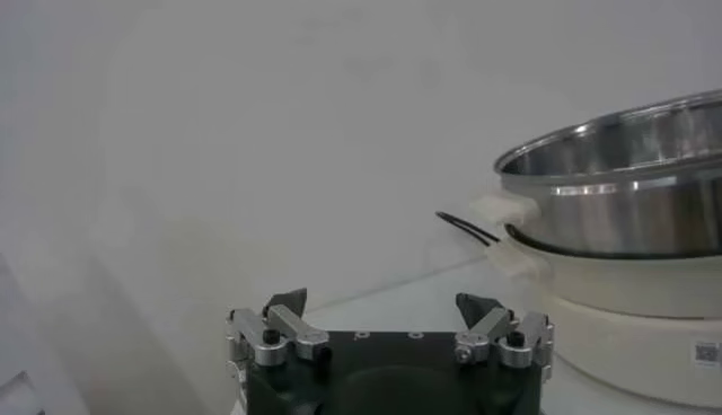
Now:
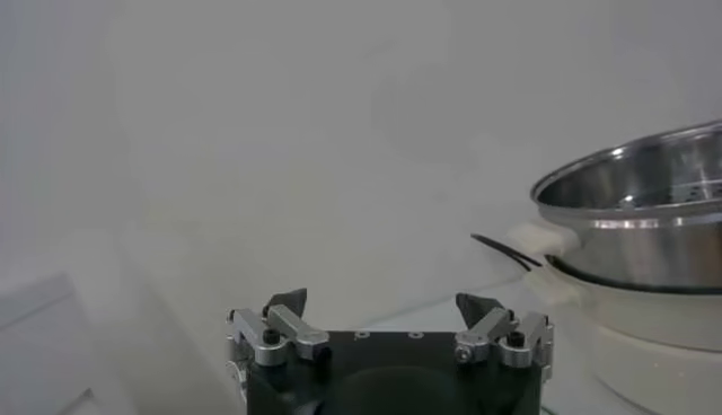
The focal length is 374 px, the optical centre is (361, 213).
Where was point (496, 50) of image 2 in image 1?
[467, 25]
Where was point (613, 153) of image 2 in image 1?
[576, 131]
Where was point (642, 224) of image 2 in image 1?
[600, 190]
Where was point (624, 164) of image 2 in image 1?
[586, 142]
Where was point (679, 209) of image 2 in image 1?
[635, 172]
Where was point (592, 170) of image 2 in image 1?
[555, 148]
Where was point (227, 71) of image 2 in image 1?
[184, 34]
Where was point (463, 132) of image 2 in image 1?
[431, 109]
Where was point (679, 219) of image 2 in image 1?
[635, 183]
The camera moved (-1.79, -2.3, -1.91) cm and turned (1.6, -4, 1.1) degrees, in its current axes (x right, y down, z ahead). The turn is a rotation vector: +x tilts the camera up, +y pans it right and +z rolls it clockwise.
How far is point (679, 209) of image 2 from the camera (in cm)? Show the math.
Match in image 1: (635, 172)
Lens distortion: small
Without the rotation = (635, 172) rotated by (-1.6, 4, -1.1) degrees = (676, 175)
Shift in y = 175 - 209 = -34 px
Pixels from centre = 175 - 213 = -38 px
Depth = (focal length * move down - pixels from centre * move ahead) / shift = (374 * (-2.3) - (-38) * (-1.91)) / (-34) = (-860.2 - 72.58) / (-34) = -932.78 / (-34) = 27.4 cm
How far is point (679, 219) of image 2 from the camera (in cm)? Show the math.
Match in image 1: (635, 183)
Lens distortion: small
Without the rotation = (635, 183) rotated by (-1.6, 4, -1.1) degrees = (676, 186)
Shift in y = 186 - 219 = -33 px
Pixels from centre = 186 - 213 = -27 px
Depth = (focal length * move down - pixels from centre * move ahead) / shift = (374 * (-2.3) - (-27) * (-1.91)) / (-33) = (-860.2 - 51.57) / (-33) = -911.77 / (-33) = 27.6 cm
